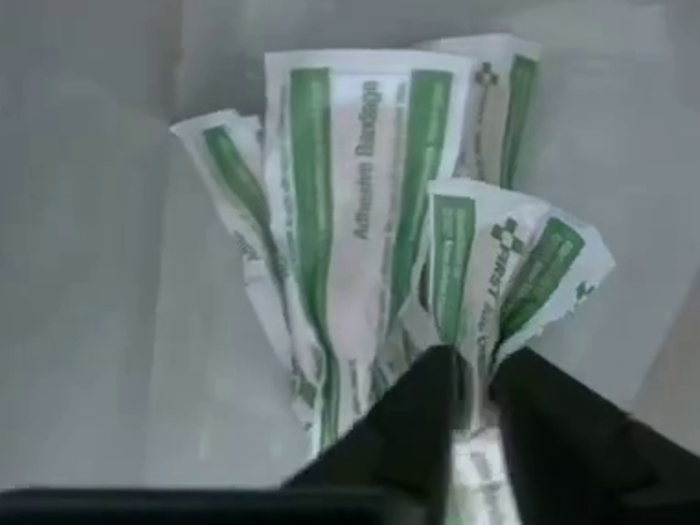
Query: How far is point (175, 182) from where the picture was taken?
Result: 5.2 inches
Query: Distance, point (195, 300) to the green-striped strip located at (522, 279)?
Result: 3.1 inches
